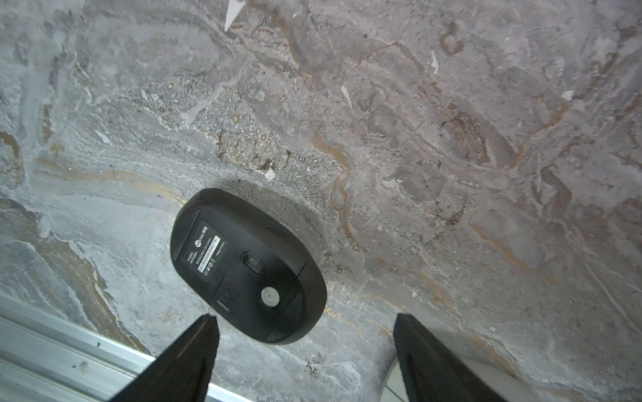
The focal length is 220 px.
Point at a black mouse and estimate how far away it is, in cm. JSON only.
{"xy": [246, 264], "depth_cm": 11.9}
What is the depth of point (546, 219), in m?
0.14
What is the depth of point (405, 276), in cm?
14.8
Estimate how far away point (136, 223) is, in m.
0.15
